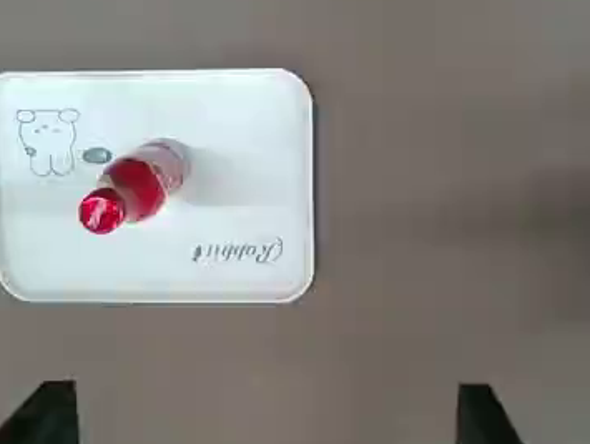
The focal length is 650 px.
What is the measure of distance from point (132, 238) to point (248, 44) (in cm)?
21.5

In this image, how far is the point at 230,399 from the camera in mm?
663

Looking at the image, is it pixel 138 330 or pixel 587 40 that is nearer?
pixel 587 40

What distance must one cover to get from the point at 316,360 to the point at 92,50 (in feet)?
1.19

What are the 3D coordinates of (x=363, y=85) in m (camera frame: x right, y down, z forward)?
(0.062, -0.124, 0.577)

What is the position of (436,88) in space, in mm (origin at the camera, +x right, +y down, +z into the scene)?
(128, -120, 575)

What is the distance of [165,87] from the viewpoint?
584mm

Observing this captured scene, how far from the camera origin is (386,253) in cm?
61.7

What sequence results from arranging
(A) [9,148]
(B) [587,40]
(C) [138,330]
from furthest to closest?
(C) [138,330], (A) [9,148], (B) [587,40]

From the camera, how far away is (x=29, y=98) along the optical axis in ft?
1.94

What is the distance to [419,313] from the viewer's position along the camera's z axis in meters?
0.63

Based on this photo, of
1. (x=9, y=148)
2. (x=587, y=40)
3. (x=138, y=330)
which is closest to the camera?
(x=587, y=40)

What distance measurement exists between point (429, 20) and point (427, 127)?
0.311 ft

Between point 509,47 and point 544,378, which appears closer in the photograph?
point 509,47

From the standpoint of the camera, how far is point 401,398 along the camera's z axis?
25.77 inches

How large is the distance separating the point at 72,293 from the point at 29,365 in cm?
9.3

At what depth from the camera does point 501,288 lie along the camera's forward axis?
62.1 cm

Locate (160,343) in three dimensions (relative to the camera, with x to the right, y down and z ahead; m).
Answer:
(-0.133, 0.120, 0.651)

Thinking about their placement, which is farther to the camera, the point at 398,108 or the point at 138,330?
the point at 138,330

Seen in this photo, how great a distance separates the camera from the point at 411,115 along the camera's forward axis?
0.58 metres

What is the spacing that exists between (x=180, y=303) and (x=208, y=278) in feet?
0.13

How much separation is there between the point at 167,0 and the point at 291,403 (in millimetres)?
407

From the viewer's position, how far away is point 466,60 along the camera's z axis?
567 mm
